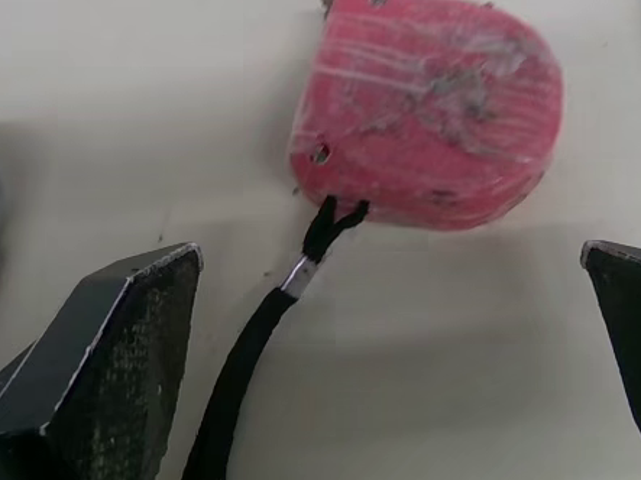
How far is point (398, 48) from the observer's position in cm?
12.7

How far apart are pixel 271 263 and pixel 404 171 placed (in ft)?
0.114

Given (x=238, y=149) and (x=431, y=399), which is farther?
(x=238, y=149)

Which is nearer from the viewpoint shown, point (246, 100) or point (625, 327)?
point (625, 327)

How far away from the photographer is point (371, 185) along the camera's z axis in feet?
0.376

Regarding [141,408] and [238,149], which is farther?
[238,149]

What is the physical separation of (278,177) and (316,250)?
0.022 metres

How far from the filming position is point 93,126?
145mm

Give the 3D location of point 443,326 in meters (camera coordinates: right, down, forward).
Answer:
(0.024, 0.017, 0.112)

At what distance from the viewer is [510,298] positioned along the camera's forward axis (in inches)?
4.45

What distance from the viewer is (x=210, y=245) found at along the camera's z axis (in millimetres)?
127

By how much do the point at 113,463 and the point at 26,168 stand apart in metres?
0.096

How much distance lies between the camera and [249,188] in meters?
0.133

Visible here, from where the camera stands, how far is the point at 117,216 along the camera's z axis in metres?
0.131

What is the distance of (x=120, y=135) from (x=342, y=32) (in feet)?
0.199

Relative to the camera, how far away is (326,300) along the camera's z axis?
0.118 m

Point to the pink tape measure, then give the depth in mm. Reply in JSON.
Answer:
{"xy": [430, 112], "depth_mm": 118}

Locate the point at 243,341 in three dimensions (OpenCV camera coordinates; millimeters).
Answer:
(-15, 20, 115)
